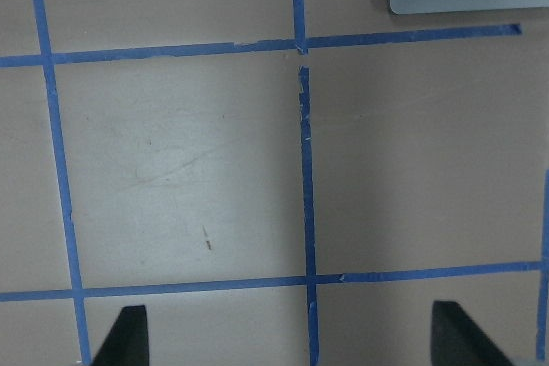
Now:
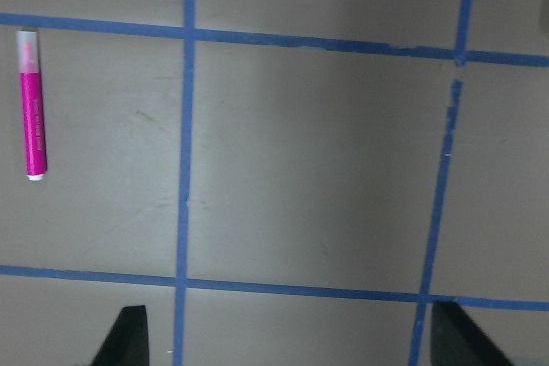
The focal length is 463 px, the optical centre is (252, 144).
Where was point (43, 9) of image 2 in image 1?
out of view
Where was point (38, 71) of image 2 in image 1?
out of view
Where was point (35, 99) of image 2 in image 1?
out of view
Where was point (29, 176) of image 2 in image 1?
out of view
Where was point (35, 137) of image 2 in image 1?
out of view
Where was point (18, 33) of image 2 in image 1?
out of view
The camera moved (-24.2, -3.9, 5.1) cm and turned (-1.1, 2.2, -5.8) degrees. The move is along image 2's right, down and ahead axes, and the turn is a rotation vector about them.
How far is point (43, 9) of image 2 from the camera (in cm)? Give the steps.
In image 1: out of view, so can't triangulate
Depth by eye ~ 36.6 cm
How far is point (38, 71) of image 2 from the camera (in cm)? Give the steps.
In image 1: out of view, so can't triangulate
Depth by eye ~ 37.7 cm
